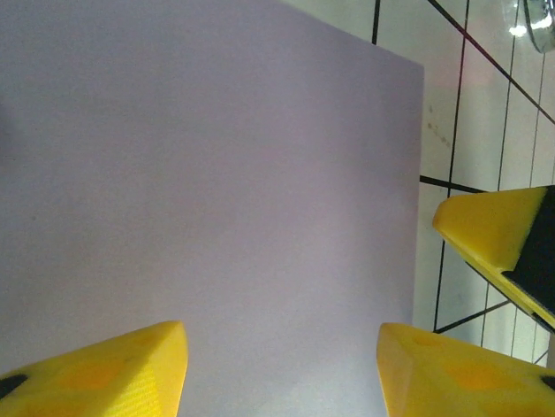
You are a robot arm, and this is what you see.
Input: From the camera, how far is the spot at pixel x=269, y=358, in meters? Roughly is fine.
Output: Maybe 0.14 meters.
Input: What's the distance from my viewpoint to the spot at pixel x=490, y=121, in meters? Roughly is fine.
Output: I'd estimate 0.28 meters.
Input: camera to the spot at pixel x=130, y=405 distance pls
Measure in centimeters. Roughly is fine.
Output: About 6 centimeters from the camera.
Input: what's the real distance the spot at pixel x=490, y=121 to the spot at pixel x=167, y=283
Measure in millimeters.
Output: The distance is about 279 millimeters.
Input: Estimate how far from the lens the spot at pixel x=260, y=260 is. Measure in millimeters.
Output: It's roughly 130 millimeters from the lens.
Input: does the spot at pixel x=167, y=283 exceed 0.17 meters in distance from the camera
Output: No
